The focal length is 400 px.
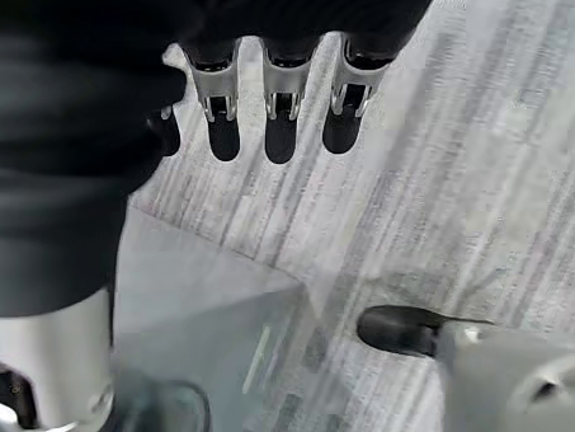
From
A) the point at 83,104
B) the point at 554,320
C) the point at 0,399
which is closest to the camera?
the point at 83,104

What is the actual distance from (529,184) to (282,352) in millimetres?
426

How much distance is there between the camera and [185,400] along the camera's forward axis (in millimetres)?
248

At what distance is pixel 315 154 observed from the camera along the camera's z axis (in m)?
0.656

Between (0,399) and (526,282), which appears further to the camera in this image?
(526,282)

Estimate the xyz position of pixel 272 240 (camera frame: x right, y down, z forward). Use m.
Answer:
(-0.026, 0.041, 0.660)

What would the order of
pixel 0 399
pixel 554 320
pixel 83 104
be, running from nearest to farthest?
pixel 83 104 < pixel 0 399 < pixel 554 320

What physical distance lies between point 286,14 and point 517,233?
597mm

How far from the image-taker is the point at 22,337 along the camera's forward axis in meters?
0.070

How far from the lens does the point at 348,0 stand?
75 mm

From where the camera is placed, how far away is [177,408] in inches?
9.23

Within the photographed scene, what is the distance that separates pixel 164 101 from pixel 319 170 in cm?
59.1

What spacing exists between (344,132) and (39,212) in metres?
0.150

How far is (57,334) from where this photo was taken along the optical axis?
0.073 meters

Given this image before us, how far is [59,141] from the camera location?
2.18 inches

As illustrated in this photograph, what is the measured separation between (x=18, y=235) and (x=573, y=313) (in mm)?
664

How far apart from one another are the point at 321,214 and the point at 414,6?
0.560m

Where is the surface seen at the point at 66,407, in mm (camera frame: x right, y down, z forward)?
(-51, 44, 85)

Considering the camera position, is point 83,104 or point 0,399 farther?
point 0,399

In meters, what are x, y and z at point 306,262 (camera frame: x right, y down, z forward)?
(0.030, 0.075, 0.642)

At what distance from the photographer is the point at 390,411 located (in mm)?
590

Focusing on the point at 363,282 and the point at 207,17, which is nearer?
the point at 207,17

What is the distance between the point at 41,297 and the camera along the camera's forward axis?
0.221ft
